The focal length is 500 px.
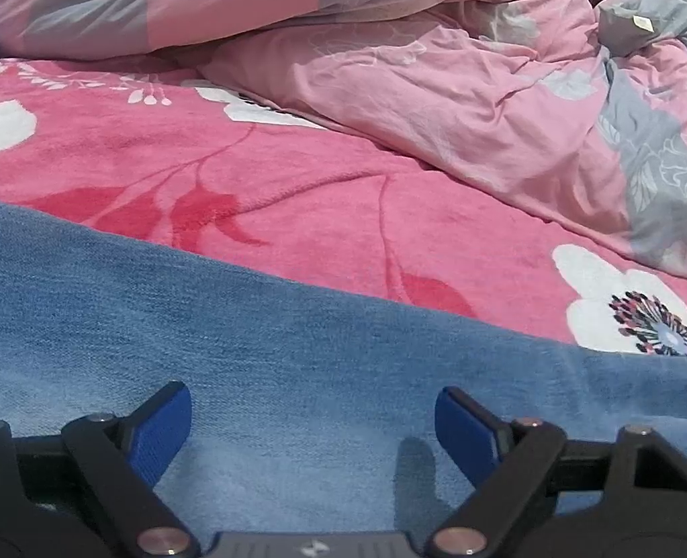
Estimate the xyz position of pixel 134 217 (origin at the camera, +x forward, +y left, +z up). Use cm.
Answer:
(24.2, 10.7, 3.2)

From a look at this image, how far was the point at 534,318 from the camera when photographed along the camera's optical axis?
299 mm

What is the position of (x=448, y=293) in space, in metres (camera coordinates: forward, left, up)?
(0.287, -0.061, -0.008)

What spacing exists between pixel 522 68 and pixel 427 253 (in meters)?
0.39

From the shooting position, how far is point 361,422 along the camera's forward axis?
16.9 cm

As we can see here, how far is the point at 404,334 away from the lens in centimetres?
20.3

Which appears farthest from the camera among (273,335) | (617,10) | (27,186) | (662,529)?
(617,10)

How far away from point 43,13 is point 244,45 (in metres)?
0.22

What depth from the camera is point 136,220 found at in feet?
0.79

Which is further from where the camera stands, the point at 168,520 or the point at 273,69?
the point at 273,69

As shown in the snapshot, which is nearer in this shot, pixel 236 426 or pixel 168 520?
pixel 168 520

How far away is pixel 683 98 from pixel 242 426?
0.72 meters

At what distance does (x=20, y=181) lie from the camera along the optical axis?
0.23m

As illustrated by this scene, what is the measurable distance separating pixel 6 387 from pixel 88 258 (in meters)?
0.07

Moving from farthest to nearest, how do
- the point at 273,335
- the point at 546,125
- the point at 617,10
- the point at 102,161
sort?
the point at 617,10, the point at 546,125, the point at 102,161, the point at 273,335

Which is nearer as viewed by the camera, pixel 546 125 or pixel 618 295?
pixel 618 295

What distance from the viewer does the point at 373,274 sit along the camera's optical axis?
273mm

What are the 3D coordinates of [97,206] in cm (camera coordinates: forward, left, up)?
(24.0, 12.9, 3.9)

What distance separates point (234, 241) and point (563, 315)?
0.715 feet

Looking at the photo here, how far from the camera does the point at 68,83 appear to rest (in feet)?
1.20

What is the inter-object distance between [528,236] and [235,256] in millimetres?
266

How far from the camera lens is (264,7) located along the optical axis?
440mm

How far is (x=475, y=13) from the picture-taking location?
0.62 meters
